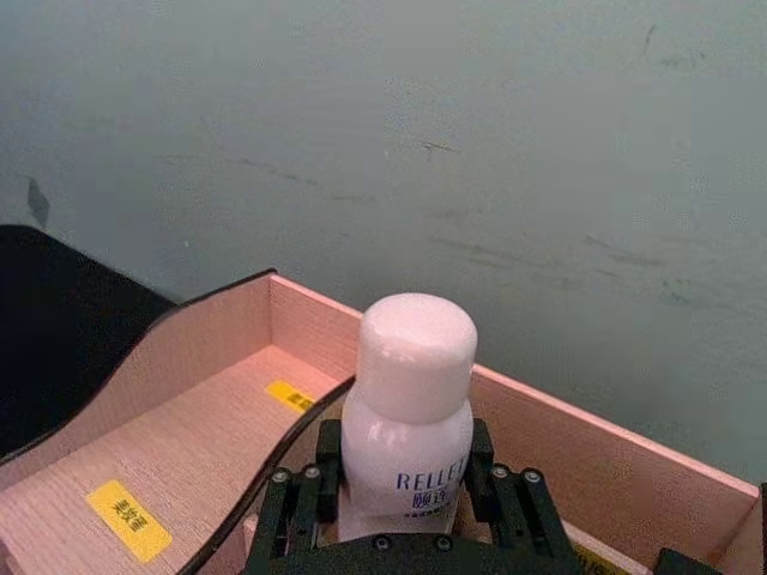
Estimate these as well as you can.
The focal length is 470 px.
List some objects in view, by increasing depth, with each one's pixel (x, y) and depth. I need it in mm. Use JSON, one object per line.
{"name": "yellow label sticker", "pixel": [137, 528], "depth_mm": 203}
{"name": "yellow label sticker", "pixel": [279, 389], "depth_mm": 291}

